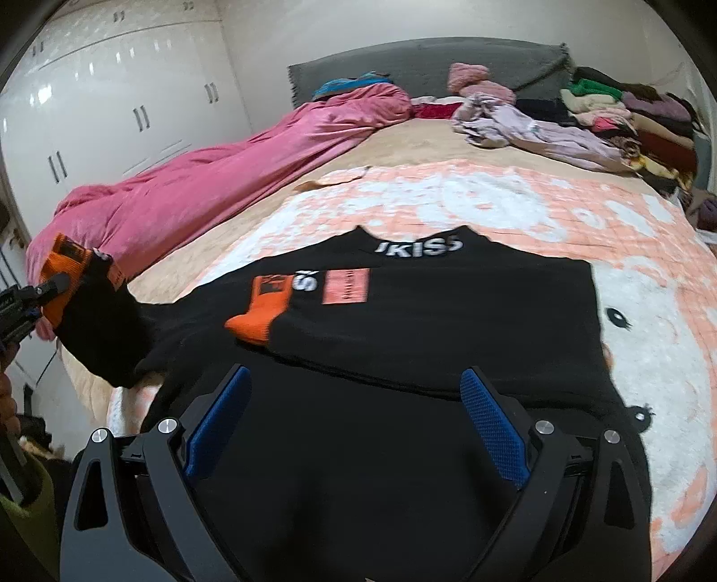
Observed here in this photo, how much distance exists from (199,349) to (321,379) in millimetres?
132

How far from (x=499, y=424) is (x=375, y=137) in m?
1.182

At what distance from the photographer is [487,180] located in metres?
0.440

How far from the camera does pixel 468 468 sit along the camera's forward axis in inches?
5.04

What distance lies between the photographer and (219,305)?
28.7cm

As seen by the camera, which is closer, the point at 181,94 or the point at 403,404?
the point at 403,404

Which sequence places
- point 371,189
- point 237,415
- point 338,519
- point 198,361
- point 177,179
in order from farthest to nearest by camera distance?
1. point 177,179
2. point 371,189
3. point 198,361
4. point 338,519
5. point 237,415

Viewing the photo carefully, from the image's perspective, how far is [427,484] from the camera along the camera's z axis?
127 millimetres

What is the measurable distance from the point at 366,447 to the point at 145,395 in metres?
0.253

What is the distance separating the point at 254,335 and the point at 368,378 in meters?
0.108

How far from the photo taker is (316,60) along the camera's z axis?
160.8 cm

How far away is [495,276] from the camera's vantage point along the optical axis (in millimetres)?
237

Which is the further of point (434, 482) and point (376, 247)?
point (376, 247)

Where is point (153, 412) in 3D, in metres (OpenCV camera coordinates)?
(-0.184, 0.107, 0.180)

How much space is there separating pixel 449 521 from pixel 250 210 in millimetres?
670

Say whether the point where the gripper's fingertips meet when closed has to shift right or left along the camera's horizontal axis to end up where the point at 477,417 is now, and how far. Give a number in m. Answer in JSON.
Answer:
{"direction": "right", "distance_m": 0.046}

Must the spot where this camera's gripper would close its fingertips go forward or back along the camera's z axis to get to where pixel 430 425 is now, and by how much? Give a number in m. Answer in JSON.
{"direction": "forward", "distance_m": 0.027}

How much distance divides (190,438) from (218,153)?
1116mm

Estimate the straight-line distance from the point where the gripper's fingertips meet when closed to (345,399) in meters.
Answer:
0.066

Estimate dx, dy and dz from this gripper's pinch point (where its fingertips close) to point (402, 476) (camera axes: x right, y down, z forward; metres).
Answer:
(0.026, 0.071, 0.005)

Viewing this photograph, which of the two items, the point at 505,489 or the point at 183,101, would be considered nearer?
the point at 505,489

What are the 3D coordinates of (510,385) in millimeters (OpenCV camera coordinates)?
(105, 63, 159)

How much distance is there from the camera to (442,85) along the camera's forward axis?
1372 millimetres

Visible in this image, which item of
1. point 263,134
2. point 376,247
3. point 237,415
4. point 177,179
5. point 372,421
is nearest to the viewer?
point 237,415

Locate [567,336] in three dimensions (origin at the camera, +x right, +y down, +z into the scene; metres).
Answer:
(0.170, 0.034, 0.172)

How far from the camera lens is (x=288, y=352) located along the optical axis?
0.708ft

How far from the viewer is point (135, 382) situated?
23.7 cm
